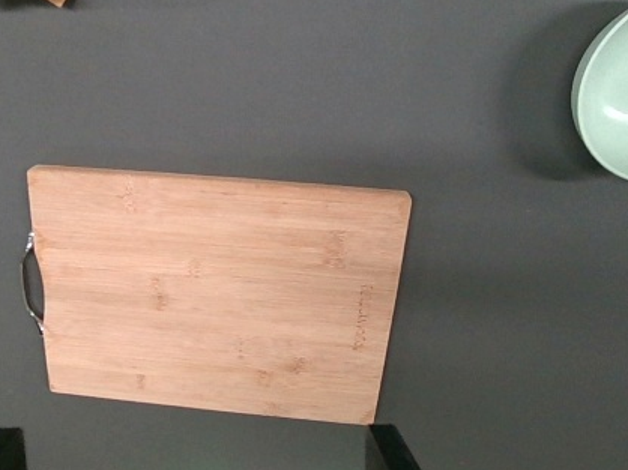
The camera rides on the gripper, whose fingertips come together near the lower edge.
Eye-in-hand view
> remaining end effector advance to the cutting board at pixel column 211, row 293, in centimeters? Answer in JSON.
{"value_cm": 37.0}
